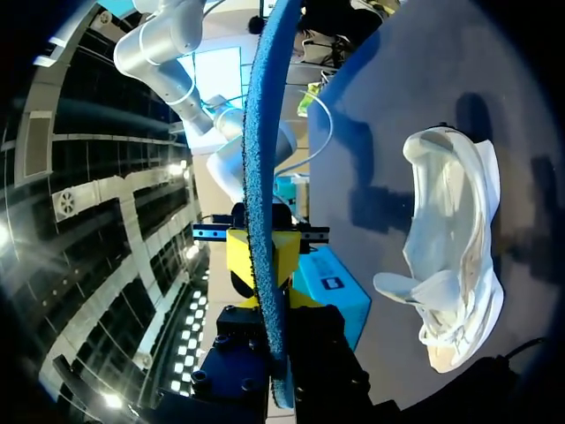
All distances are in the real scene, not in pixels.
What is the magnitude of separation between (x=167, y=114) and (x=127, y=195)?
3204mm

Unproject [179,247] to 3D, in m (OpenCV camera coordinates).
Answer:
(-3.696, 1.144, 6.047)

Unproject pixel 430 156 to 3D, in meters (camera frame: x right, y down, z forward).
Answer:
(0.139, -0.056, 0.127)

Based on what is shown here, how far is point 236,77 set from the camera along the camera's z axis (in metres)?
1.354

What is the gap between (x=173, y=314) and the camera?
15.800ft

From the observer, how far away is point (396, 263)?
0.305 meters

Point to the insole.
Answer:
[260,177]

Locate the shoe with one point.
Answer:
[455, 256]

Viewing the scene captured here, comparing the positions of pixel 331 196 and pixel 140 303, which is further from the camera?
pixel 140 303

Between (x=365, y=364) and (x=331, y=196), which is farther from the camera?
(x=331, y=196)

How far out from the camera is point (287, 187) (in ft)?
5.499

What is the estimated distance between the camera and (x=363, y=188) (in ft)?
1.427

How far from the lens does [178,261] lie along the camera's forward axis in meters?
5.934

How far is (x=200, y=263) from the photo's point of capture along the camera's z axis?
648.4 centimetres

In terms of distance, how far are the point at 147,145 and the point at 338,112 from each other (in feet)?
19.788

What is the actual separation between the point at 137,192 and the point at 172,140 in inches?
93.64

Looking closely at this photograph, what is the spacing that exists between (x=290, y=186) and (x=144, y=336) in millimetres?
5806

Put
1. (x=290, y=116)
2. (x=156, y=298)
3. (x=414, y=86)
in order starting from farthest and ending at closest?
(x=156, y=298) > (x=290, y=116) > (x=414, y=86)

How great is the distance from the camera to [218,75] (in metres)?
1.302
